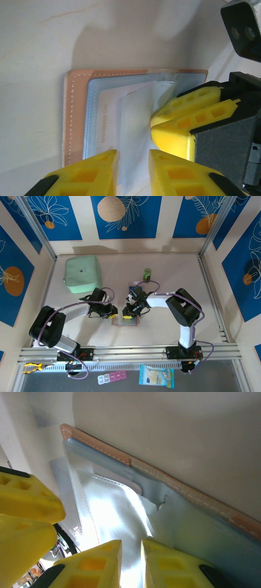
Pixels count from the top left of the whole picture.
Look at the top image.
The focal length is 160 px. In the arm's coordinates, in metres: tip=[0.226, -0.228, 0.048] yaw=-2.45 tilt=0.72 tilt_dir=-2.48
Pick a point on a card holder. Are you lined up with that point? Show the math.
Card holder: pixel (75, 109)
Going straight down, the gripper lands at: (107, 134)
Offset right in the image ≈ -0.017 m
Offset up in the image ≈ 0.027 m
Image right, in the arm's axes = (cos(yaw), sin(yaw)) = (cos(-2.45), sin(-2.45)) = (-0.770, -0.638)
Image up, in the arm's axes = (-sin(yaw), cos(yaw)) = (0.638, -0.770)
Move = offset right * image right + offset up * image up = -0.017 * (-0.770, -0.638) + 0.027 * (0.638, -0.770) = (0.030, -0.010) m
Goal = tip + move = (0.226, -0.228) + (0.030, -0.010) = (0.256, -0.238) m
Length of the move = sqrt(0.030^2 + (-0.010)^2) = 0.032 m
Lined up (within 0.02 m)? 0.032 >= 0.02, so no
